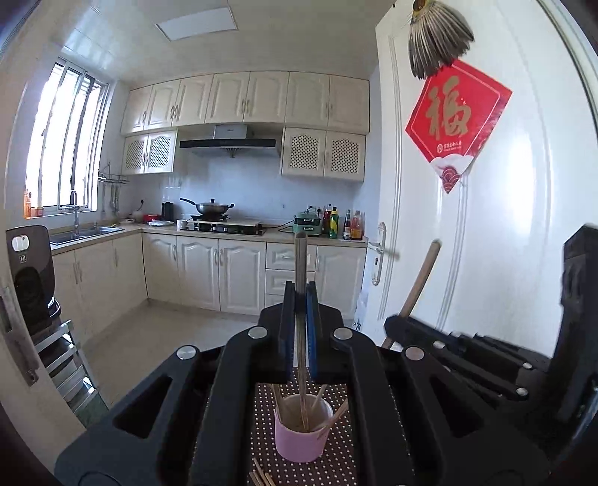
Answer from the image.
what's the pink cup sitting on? a dark surface with white dots
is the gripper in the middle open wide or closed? closed, or nearly so
Check if the white door seen at (x=486, y=232) is closer to camera than the spot at (x=279, y=377). No
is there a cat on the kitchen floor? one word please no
